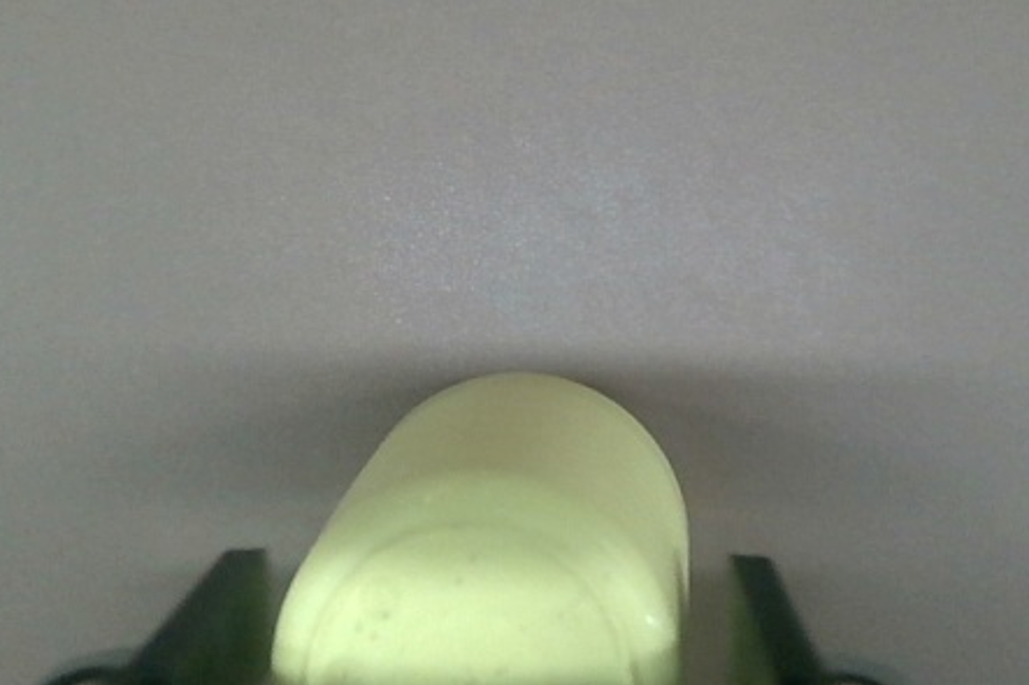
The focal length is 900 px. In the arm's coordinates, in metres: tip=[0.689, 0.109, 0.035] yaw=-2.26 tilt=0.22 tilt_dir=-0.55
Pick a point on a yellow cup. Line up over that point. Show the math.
Yellow cup: at (481, 609)
Going straight down, the gripper lands at: (506, 588)
Offset right in the image ≈ 0.001 m
Offset up in the image ≈ 0.008 m (measured parallel to the ground, though from here the point appears below the landing spot)
Image right, in the arm's axes = (cos(yaw), sin(yaw)) = (cos(-2.26), sin(-2.26)) = (-0.636, -0.772)
Image up, in the arm's axes = (-sin(yaw), cos(yaw)) = (0.772, -0.636)
Move = offset right · image right + offset up · image up = 0.001 · (-0.636, -0.772) + 0.008 · (0.772, -0.636) = (0.006, -0.006) m
Target = tip + move = (0.689, 0.109) + (0.006, -0.006) = (0.695, 0.103) m
Distance to move = √(0.006² + (-0.006)²) = 0.008 m
Lined up before the move (within 0.02 m)? 0.008 < 0.02, so yes
